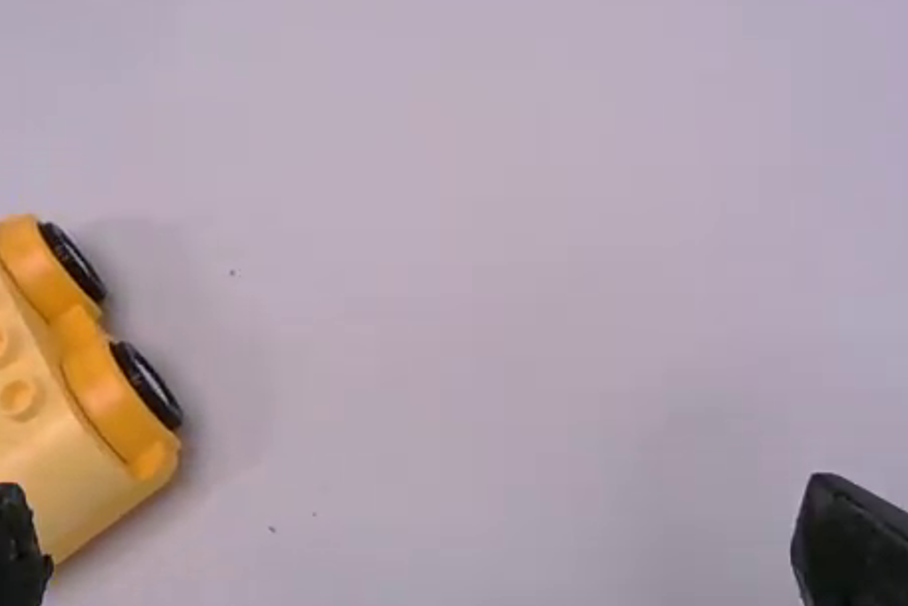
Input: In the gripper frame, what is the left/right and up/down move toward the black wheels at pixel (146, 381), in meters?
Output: It's 0.066 m left and 0.043 m down.
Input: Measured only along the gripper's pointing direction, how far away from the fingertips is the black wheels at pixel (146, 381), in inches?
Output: Roughly 3.4 in ahead of the tips.
